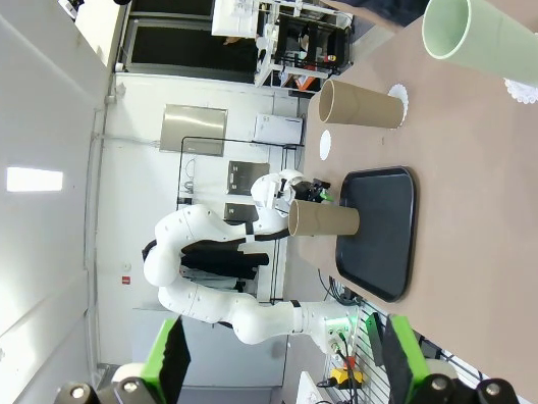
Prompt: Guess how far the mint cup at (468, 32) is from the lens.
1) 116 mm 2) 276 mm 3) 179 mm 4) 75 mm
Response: 2) 276 mm

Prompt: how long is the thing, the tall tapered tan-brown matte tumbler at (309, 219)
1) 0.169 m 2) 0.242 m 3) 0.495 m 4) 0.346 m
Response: 1) 0.169 m

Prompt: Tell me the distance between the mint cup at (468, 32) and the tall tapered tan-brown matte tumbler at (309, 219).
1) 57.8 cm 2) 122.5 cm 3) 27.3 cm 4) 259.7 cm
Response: 1) 57.8 cm

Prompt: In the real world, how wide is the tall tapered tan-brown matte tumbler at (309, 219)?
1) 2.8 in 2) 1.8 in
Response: 1) 2.8 in

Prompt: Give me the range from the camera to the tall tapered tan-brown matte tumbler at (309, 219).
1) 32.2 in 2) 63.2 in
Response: 1) 32.2 in

